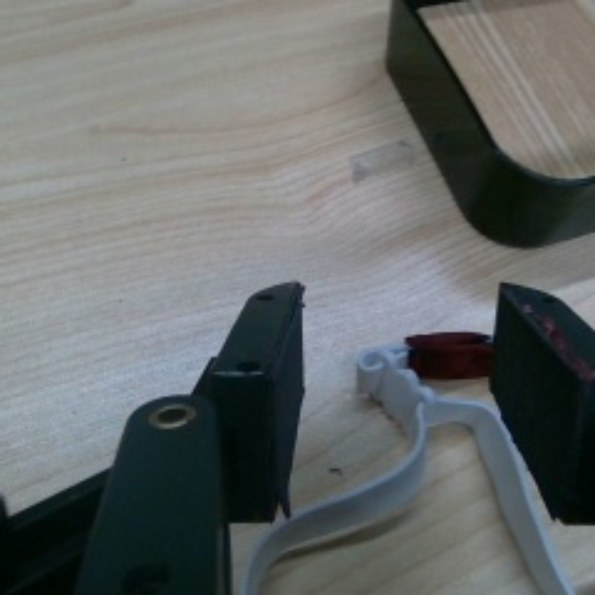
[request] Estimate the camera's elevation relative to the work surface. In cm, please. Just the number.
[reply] 12.7
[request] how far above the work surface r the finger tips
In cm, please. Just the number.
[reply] 2.5
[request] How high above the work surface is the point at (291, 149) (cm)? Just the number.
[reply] 0.0
